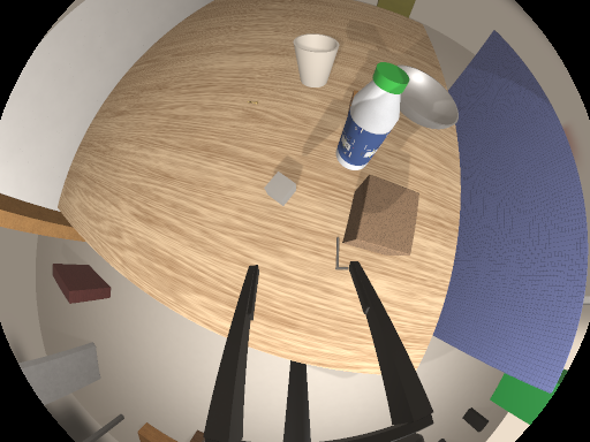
Query: Which is closest to the camera between the cube at (280,188) and the bowl at (426,101)?
Result: The cube
Query: Estimate, in the real 3D scene, the distance from the cup at (315,61) to the bowl at (426,101). Measure in inches.
Result: 9.6in
Query: I need to know which of the hex key at (337,264) and the point at (193,333) is farther from the camera.
Result: The point at (193,333)
Query: 20in: is the cup at (315,61) farther than that from the camera? Yes or no?
Result: No
Query: What's the depth of the point at (193,76) in this frame? Measure in inches.
Result: 12.1in
Query: Give me the range from the camera to the box at (383,218). Measure in inches.
Result: 7.3in
Query: Compute the depth of the point at (178,188) in camera coordinates. Measure in inches.
Result: 10.3in
